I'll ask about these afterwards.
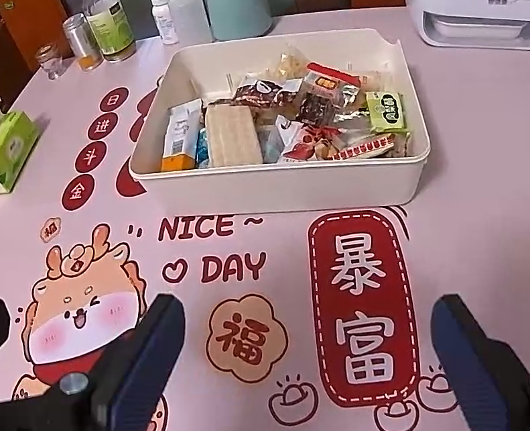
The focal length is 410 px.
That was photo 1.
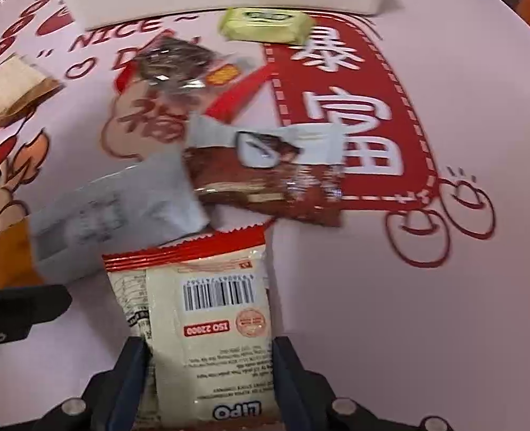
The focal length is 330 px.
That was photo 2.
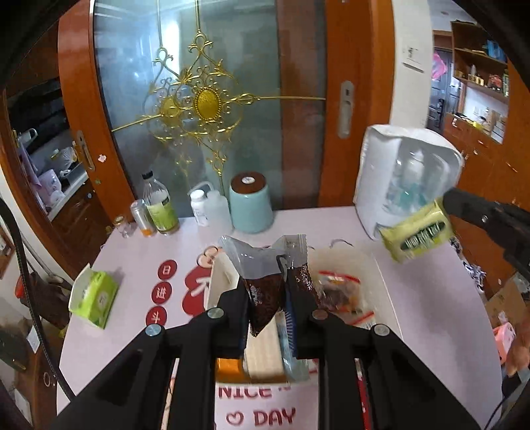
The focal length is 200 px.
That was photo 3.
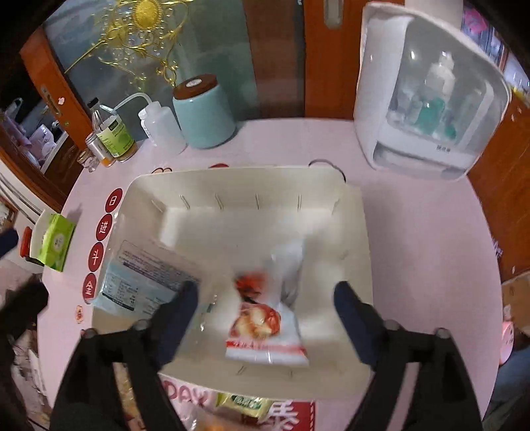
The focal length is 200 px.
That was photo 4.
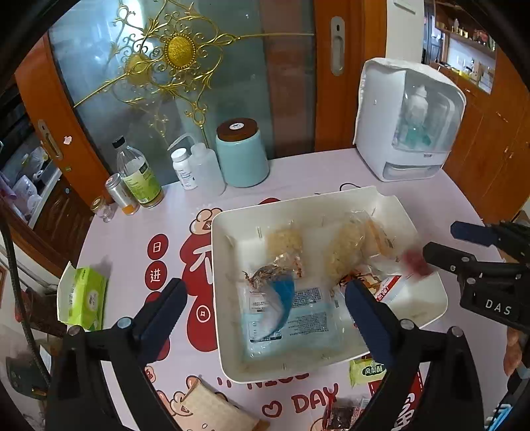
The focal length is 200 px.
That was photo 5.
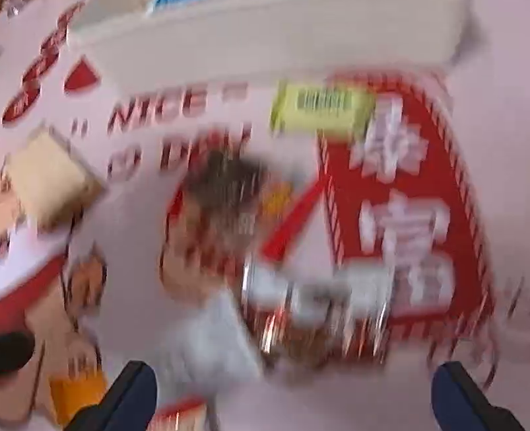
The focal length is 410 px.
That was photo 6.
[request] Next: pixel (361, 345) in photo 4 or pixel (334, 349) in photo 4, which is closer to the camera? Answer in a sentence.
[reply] Looking at pixel (361, 345) in photo 4 and pixel (334, 349) in photo 4, the camera sits closer to pixel (361, 345) in photo 4.
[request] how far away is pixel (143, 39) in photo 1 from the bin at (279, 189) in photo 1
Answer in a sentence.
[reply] distance from the bin at (279, 189) in photo 1 to pixel (143, 39) in photo 1 is roughly 56.2 cm
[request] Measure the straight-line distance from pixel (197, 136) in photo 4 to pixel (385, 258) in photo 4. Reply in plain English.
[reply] Straight-line distance, pixel (197, 136) in photo 4 to pixel (385, 258) in photo 4: 39.3 cm.
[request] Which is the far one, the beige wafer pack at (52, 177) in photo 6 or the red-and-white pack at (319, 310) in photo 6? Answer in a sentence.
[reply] Checking the beige wafer pack at (52, 177) in photo 6 against the red-and-white pack at (319, 310) in photo 6, the farther from the camera turns out to be the beige wafer pack.
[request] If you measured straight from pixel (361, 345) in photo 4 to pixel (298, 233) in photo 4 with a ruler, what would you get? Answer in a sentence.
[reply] The distance of pixel (361, 345) in photo 4 from pixel (298, 233) in photo 4 is about 21.6 cm.
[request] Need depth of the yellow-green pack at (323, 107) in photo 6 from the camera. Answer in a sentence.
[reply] The depth at the yellow-green pack at (323, 107) in photo 6 is 27.1 cm.
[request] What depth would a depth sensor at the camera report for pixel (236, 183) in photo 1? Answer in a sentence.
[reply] Pixel (236, 183) in photo 1 is at a depth of 41.5 cm.
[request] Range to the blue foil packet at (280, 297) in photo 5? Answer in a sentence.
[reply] The blue foil packet at (280, 297) in photo 5 sits 25.3 cm from the camera.
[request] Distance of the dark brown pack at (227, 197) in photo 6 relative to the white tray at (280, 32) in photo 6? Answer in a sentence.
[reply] Between the white tray at (280, 32) in photo 6 and the dark brown pack at (227, 197) in photo 6, the distance is 12.9 cm.
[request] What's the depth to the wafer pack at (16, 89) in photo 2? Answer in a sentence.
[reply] The wafer pack at (16, 89) in photo 2 appears at a camera distance of 19.5 cm.
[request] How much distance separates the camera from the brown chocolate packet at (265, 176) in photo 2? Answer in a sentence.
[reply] The camera sees the brown chocolate packet at (265, 176) in photo 2 at a depth of 14.6 cm.
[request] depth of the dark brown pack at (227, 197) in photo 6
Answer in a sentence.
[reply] From the lens, the dark brown pack at (227, 197) in photo 6 is about 24.3 cm away.
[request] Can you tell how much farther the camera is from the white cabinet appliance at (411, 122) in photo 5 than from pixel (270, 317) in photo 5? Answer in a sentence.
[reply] The camera's distance to the white cabinet appliance at (411, 122) in photo 5 is greater than its distance to pixel (270, 317) in photo 5 by 6.5 cm.
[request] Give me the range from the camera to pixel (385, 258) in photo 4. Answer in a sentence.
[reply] The range from the camera to pixel (385, 258) in photo 4 is 25.4 cm.
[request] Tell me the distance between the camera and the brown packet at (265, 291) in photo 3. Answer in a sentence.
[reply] Along the camera's viewing axis, the brown packet at (265, 291) in photo 3 is 10.6 cm out.
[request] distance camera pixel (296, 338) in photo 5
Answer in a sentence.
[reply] The distance from the camera to pixel (296, 338) in photo 5 is 23.9 cm.
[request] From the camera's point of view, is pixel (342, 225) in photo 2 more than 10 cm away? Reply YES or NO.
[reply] YES.
